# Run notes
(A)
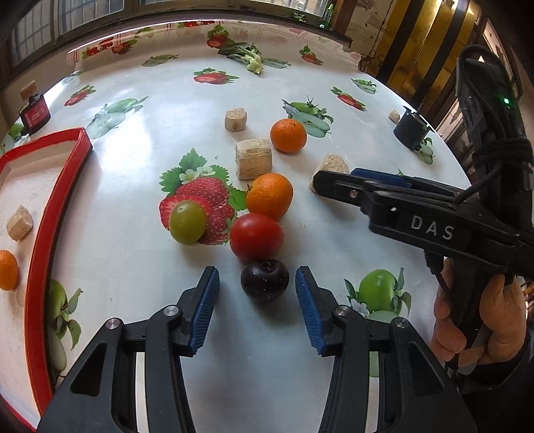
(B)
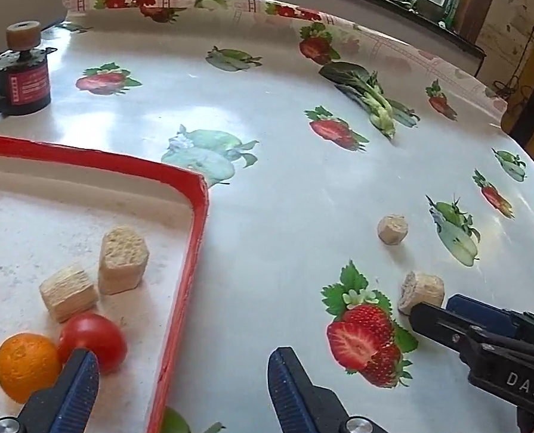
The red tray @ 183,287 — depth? ~18.6 centimeters
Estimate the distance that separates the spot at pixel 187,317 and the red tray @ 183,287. ~2.5 centimeters
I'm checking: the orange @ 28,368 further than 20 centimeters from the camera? nope
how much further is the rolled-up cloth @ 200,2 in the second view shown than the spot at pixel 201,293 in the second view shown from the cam ~24.9 centimeters
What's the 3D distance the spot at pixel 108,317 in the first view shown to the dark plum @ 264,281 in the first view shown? ~10.6 centimeters
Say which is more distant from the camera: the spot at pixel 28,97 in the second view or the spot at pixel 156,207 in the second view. the spot at pixel 28,97 in the second view
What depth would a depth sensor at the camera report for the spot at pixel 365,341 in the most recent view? ~22.6 centimeters
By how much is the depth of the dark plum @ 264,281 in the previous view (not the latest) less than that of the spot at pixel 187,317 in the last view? 9.3 centimeters
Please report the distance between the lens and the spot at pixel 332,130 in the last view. ~41.5 centimeters
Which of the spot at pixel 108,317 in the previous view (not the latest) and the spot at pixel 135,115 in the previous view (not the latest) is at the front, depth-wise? the spot at pixel 108,317 in the previous view (not the latest)
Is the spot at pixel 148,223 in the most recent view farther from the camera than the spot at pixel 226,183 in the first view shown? yep
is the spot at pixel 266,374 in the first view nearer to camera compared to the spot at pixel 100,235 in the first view yep
